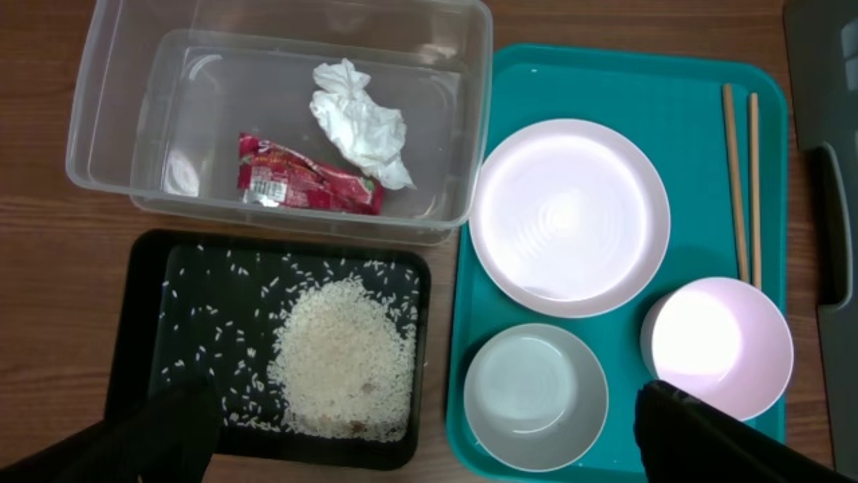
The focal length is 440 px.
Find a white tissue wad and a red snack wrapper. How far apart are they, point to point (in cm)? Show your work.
White tissue wad: pixel (362, 126), depth: about 38.4 cm
Red snack wrapper: pixel (284, 180), depth: about 39.5 cm
Offset in the image plane: about 8.5 cm
Depth offset = 39.5 - 38.4 = 1.1 cm
Total distance = sqrt(offset in the image plane^2 + depth offset^2) = sqrt(8.5^2 + 1.1^2) = 8.6 cm
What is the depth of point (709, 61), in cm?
42.0
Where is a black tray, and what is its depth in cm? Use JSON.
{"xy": [153, 344], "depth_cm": 40.9}
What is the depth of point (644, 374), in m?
0.405
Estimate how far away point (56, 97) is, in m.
0.440
